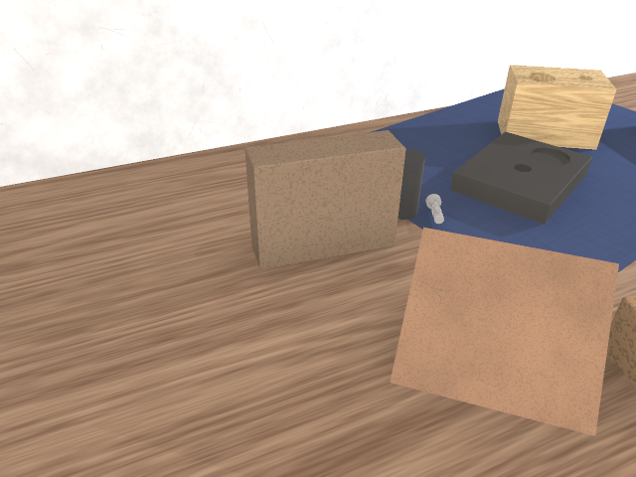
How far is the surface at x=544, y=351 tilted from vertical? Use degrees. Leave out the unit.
49
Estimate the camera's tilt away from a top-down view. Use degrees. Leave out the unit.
55
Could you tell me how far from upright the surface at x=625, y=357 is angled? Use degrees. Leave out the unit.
0
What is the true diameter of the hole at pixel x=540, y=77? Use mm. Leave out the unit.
28
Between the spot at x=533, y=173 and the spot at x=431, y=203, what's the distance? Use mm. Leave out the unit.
100
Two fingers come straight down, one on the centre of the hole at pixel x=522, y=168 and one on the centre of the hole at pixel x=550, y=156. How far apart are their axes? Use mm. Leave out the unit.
40
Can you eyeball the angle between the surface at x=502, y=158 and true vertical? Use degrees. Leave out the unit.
90
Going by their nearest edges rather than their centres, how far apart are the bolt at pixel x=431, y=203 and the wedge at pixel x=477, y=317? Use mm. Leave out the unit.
97
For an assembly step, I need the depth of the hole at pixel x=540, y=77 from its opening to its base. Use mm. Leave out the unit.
8
